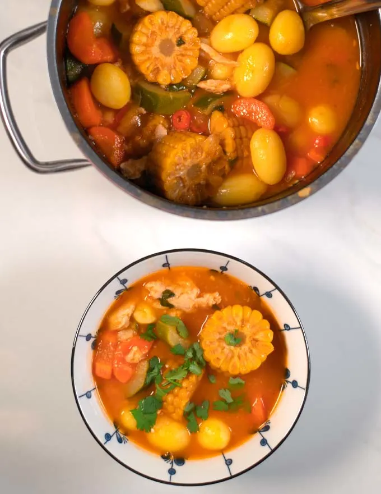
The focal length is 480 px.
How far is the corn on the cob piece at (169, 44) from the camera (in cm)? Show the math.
Opposite edges: (164, 11), (164, 86)
Actual size ≈ 5.2 cm
Size in the image = 86 - 11 = 75 px
Depth = focal length · actual size / size in the image = 480 · 5.2 / 75 = 33.3 cm
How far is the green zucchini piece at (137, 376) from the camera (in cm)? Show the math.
Opposite edges: (147, 360), (127, 397)
Actual size ≈ 3.4 cm
Size in the image = √((147 - 127)² + (397 - 360)²) = 42 px
Depth = focal length · actual size / size in the image = 480 · 3.4 / 42 = 38.9 cm
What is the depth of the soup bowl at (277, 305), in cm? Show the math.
Opposite edges: (70, 367), (309, 367)
Actual size ≈ 18.9 cm
Size in the image = 309 - 70 = 239 px
Depth = focal length · actual size / size in the image = 480 · 18.9 / 239 = 38.0 cm
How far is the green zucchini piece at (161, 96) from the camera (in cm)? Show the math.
Opposite edges: (133, 89), (190, 100)
Actual size ≈ 4.0 cm
Size in the image = √((190 - 133)² + (100 - 89)²) = 58 px
Depth = focal length · actual size / size in the image = 480 · 4.0 / 58 = 33.1 cm
